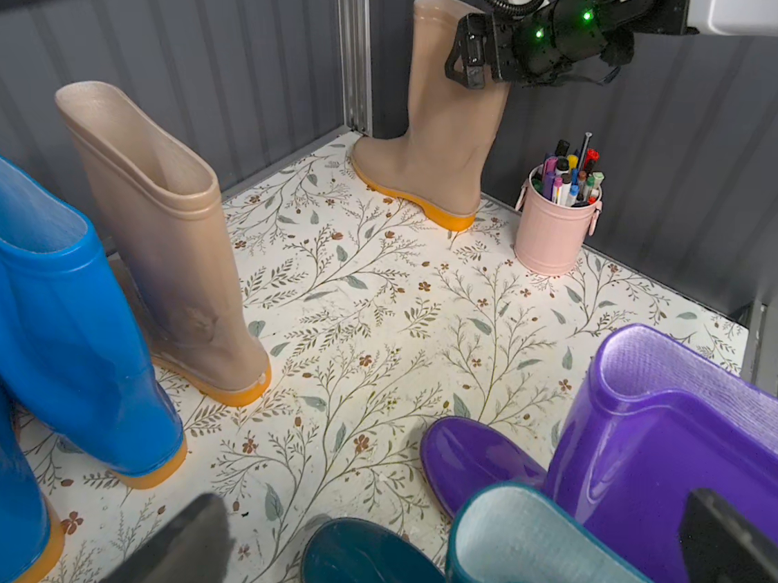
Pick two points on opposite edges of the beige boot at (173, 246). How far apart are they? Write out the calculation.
Actual span ≈ 28.2 cm
Opposite edges: (118, 89), (228, 404)
Span in the image = √((228 − 118)² + (404 − 89)²) = 334 px
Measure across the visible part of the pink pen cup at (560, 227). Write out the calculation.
Actual span ≈ 8.8 cm
Opposite edges: (521, 213), (585, 236)
Span in the image = √((585 − 521)² + (236 − 213)²) = 68 px
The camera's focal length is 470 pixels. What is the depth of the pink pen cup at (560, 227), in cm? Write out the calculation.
Distance from the camera = focal length × actual span ÷ span in the image = 470 × 8.8 ÷ 68 = 60.8 cm
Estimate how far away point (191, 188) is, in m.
0.31
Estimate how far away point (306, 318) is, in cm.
55.6
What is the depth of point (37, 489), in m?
0.36
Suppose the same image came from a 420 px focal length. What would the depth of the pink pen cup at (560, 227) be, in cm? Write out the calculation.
Distance from the camera = focal length × actual span ÷ span in the image = 420 × 8.8 ÷ 68 = 54.4 cm
